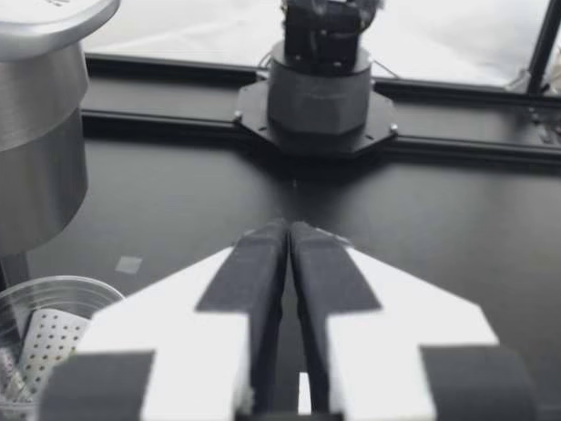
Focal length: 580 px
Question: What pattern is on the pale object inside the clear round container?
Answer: Rows of small dots

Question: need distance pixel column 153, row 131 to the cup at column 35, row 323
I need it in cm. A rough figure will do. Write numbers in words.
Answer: Thirty-one centimetres.

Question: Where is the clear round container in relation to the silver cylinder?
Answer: The clear round container is below the silver cylinder, at the left of the view.

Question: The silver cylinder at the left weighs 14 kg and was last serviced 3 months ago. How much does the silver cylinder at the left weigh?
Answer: The silver cylinder weighs 14 kg.

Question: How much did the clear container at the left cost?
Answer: I can't tell its price from the photo

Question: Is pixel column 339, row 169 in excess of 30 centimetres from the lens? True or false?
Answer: True.

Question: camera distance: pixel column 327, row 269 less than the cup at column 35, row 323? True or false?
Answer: True.

